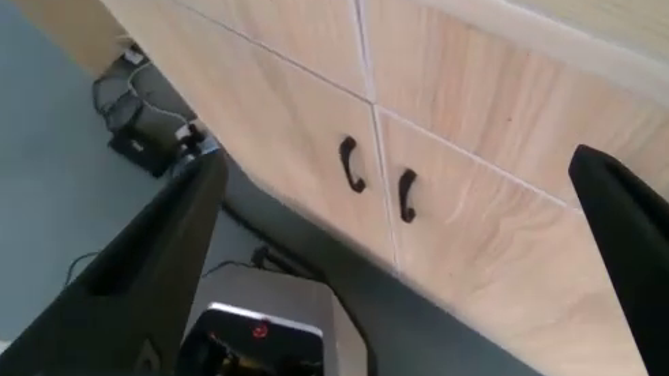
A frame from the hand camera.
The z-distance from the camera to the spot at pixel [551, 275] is 447 mm.
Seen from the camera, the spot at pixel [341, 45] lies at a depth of 303 mm.
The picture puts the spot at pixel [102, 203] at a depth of 1280 mm.
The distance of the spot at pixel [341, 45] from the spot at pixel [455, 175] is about 148 mm.
